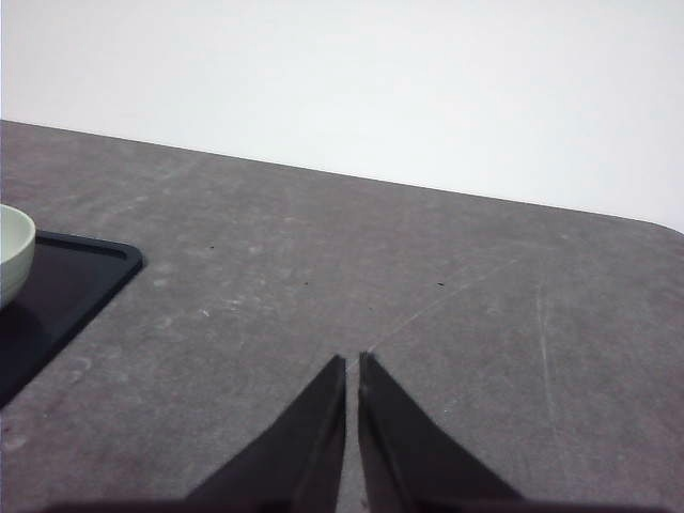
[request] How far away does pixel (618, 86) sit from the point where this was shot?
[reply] 64.2 cm
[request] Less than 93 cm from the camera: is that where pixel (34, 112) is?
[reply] yes
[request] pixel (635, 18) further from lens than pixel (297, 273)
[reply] yes
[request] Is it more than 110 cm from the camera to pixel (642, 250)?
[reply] no
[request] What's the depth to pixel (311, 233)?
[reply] 53.4 cm
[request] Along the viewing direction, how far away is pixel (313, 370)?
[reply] 33.7 cm
